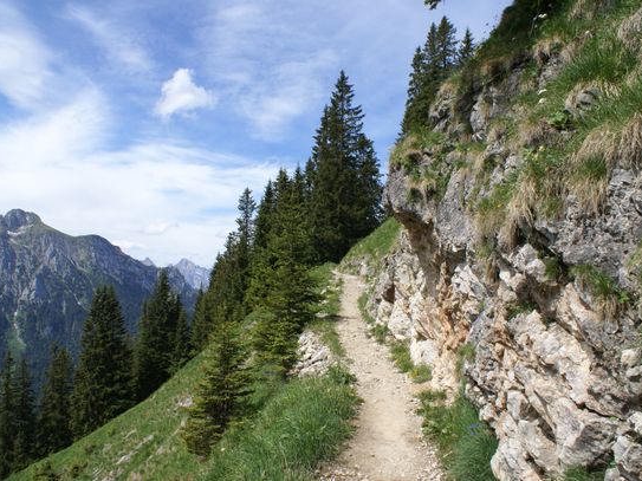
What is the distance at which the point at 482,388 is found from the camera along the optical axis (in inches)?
297

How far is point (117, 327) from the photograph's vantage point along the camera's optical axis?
53.4 meters

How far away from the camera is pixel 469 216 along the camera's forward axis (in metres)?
9.27

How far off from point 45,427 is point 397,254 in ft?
182

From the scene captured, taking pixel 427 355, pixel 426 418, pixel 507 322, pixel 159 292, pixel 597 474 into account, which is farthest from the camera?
pixel 159 292

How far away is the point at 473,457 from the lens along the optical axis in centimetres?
720

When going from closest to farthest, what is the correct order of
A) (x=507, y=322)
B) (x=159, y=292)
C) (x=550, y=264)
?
(x=550, y=264) < (x=507, y=322) < (x=159, y=292)

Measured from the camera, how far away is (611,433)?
457 centimetres

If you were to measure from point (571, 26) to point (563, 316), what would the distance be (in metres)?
6.13

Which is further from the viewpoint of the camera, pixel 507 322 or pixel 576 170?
pixel 507 322

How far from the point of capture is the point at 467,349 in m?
9.34

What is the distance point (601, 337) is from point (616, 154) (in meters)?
2.01

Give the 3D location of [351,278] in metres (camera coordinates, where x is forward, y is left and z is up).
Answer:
(33.29, -2.27, -2.79)

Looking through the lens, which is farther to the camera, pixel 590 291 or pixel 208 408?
pixel 208 408

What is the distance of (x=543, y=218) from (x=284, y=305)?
15040 millimetres

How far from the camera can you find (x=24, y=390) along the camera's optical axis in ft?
185

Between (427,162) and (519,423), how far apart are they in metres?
8.70

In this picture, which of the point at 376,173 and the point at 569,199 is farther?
the point at 376,173

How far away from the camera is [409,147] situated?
14042mm

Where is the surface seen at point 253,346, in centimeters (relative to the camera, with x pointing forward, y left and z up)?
(1950, 292, -461)

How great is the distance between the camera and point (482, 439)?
24.2 feet

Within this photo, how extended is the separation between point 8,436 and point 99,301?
1882 cm

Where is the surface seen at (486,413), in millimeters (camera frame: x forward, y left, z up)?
(7460, -2737, -2854)
